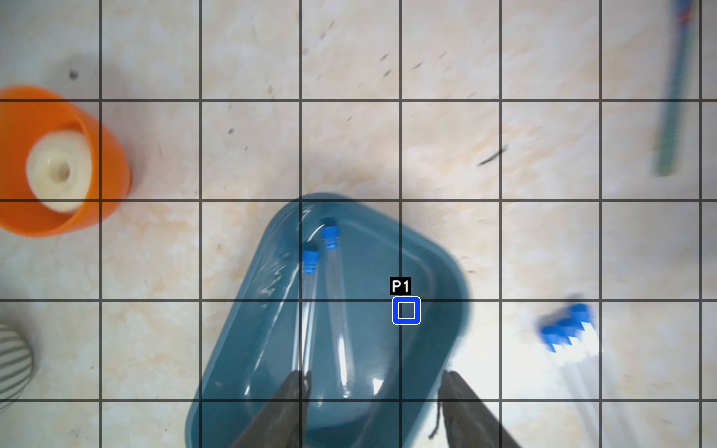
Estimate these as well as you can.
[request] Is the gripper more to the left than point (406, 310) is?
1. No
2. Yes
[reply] 2. Yes
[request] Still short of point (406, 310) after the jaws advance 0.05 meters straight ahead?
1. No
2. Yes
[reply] 2. Yes
